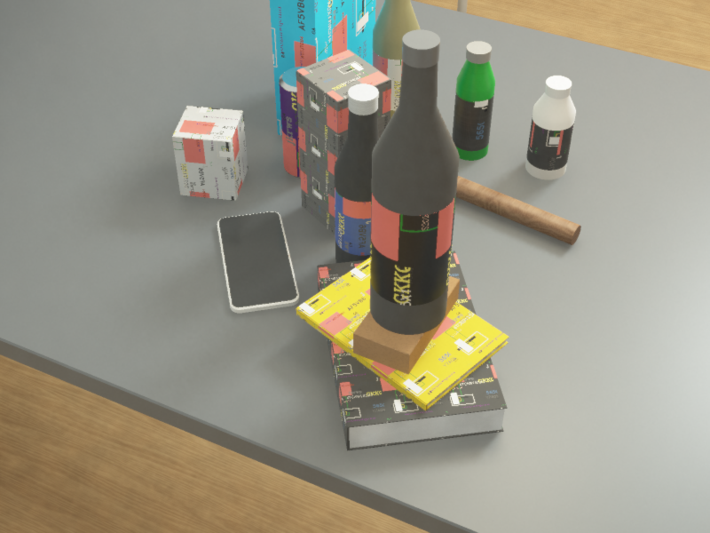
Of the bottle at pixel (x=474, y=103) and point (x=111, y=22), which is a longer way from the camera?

point (x=111, y=22)

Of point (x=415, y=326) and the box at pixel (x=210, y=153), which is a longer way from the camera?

the box at pixel (x=210, y=153)

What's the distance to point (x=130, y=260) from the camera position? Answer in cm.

approx. 119 cm

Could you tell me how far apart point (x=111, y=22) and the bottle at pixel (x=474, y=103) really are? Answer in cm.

approx. 63 cm

